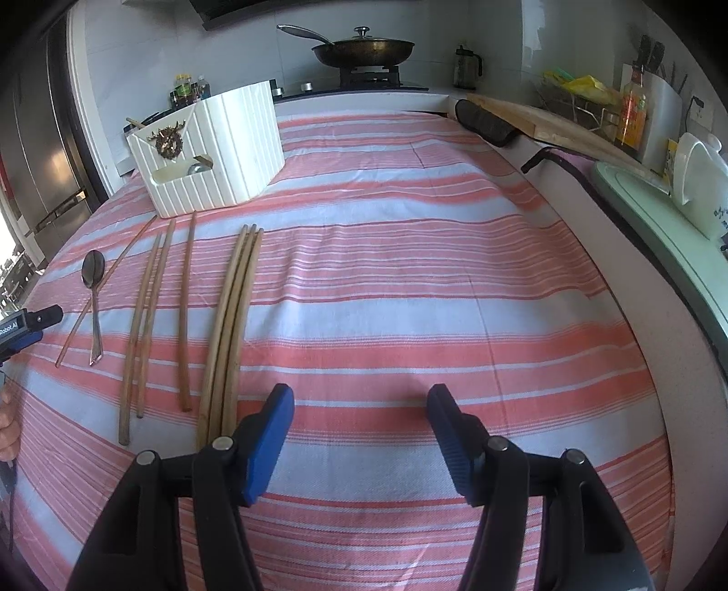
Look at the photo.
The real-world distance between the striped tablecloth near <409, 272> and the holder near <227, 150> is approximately 0.213 metres.
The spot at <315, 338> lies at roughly 0.149 metres from the camera.
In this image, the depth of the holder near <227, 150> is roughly 0.216 metres.
